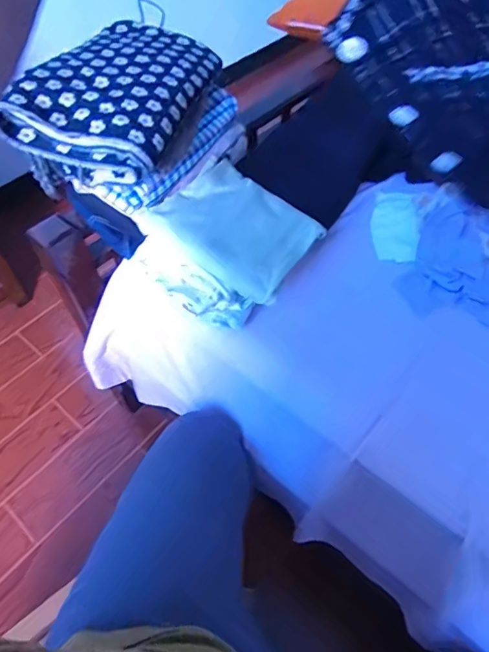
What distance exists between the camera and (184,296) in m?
0.611

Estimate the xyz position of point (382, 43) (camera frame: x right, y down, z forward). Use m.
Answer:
(0.105, -0.215, 0.337)

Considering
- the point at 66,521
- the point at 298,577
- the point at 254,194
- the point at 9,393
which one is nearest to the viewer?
the point at 254,194

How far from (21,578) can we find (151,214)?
2.938ft

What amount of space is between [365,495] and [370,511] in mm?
29

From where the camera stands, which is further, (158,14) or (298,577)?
(158,14)

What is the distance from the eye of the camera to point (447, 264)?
72.2cm

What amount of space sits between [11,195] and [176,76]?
4.652ft

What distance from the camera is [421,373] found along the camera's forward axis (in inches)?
24.79

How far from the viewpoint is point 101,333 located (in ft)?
2.835

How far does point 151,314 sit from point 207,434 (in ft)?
0.986

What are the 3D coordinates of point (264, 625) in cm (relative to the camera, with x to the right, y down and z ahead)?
(3.7, 54.3, 80.4)

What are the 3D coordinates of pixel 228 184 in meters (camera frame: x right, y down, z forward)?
(-0.025, -0.218, 0.680)

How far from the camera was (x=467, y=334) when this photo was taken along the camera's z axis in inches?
25.78

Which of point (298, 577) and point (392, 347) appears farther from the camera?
point (298, 577)

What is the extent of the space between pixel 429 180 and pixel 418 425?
49.9 cm

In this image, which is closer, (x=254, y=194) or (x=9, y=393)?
(x=254, y=194)

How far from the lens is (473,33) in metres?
0.284

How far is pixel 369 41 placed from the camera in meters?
0.349

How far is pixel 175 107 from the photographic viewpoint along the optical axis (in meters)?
0.592

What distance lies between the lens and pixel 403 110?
393 mm

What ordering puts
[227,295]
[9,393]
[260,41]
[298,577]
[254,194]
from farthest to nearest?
[260,41], [9,393], [298,577], [254,194], [227,295]
